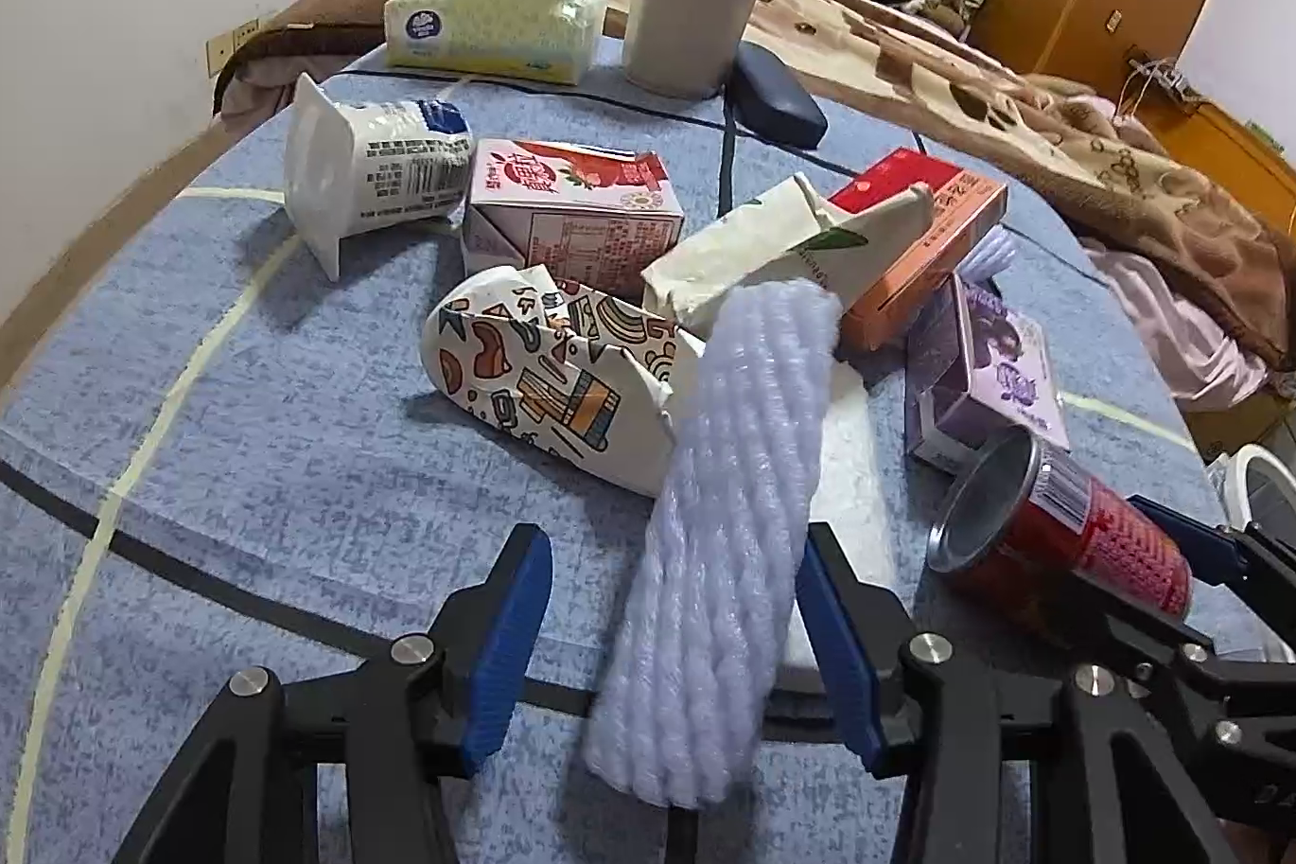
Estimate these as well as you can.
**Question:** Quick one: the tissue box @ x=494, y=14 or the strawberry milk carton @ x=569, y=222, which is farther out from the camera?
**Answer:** The tissue box.

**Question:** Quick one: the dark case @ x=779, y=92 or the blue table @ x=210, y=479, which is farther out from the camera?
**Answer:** The dark case.

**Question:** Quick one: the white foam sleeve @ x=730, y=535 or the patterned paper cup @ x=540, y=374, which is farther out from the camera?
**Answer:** The patterned paper cup.

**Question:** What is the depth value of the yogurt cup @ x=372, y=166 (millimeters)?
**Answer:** 158 mm.

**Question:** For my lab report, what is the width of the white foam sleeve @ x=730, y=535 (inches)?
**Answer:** 1 in.

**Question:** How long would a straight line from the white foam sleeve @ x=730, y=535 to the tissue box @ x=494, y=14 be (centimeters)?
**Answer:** 33 cm.

